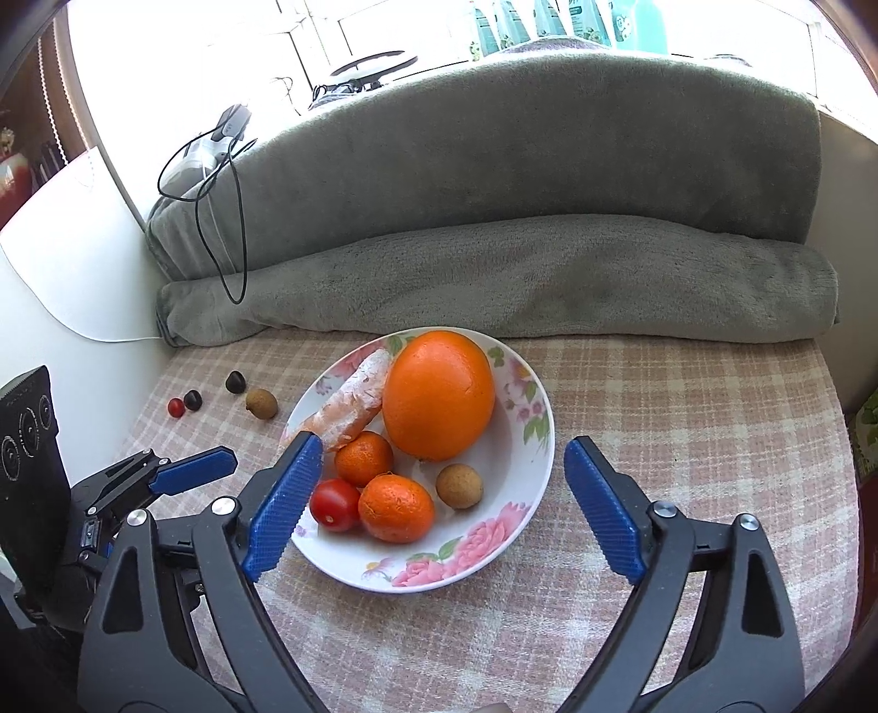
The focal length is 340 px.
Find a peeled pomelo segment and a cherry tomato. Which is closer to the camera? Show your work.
Peeled pomelo segment: at (357, 406), depth ≈ 19.3 cm
Cherry tomato: at (335, 505), depth ≈ 16.3 cm
Depths: 16.3 < 19.3
Closer: cherry tomato
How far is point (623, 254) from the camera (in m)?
0.20
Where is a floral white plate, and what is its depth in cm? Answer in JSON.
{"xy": [535, 439], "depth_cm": 17.1}
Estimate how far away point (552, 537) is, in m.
0.16
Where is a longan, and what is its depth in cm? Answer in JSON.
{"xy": [460, 486], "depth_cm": 16.8}
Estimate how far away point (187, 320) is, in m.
0.40
